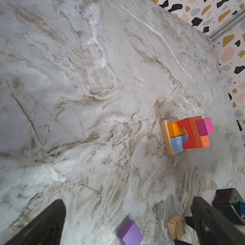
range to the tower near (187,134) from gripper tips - 24 centimetres
